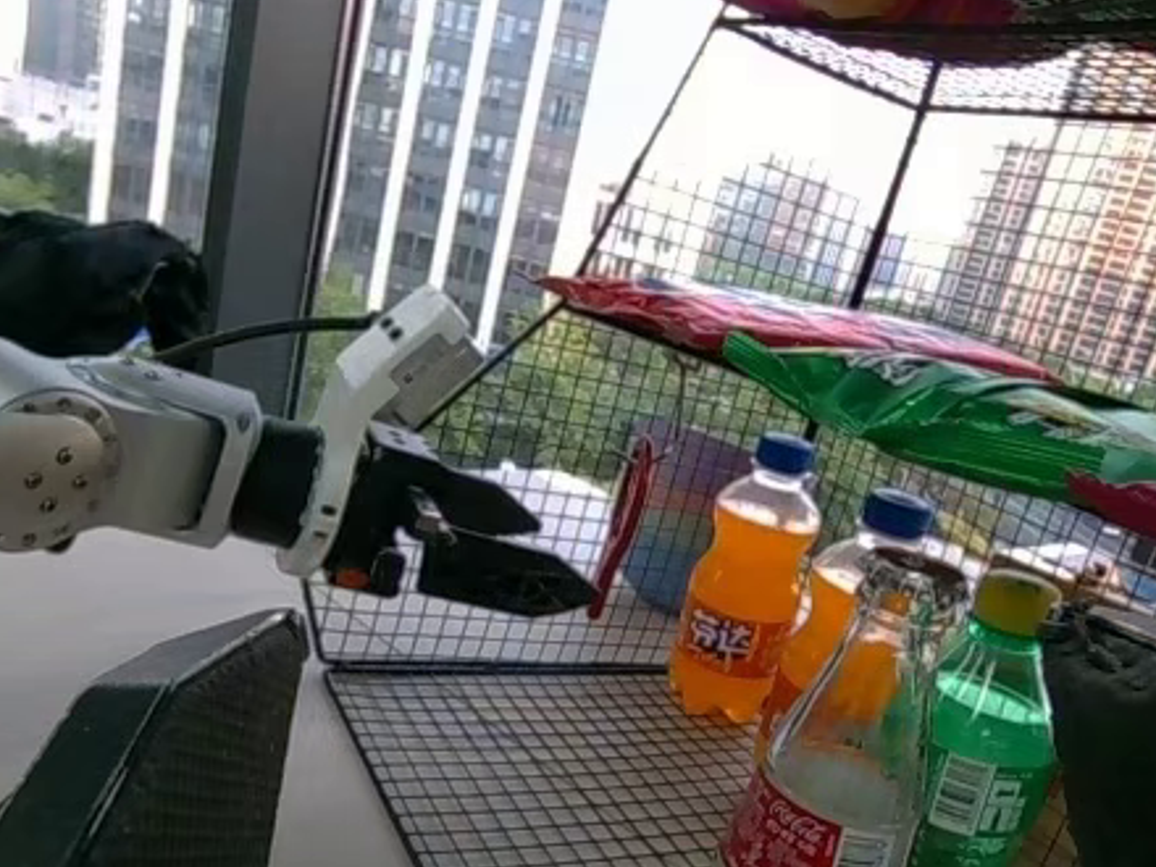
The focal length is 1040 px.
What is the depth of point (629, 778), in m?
0.475
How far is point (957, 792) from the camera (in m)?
0.372
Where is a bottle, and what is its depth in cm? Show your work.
Position in the image: (747, 579)
Opposite edges: (715, 711), (785, 433)
Size in the image = √((785 - 715)² + (711 - 433)²) = 287 px
Actual size ≈ 14.8 cm
Distance from the camera = focal length × actual size / size in the image = 1040 × 14.8 / 287 = 53.6 cm
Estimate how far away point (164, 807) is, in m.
0.070
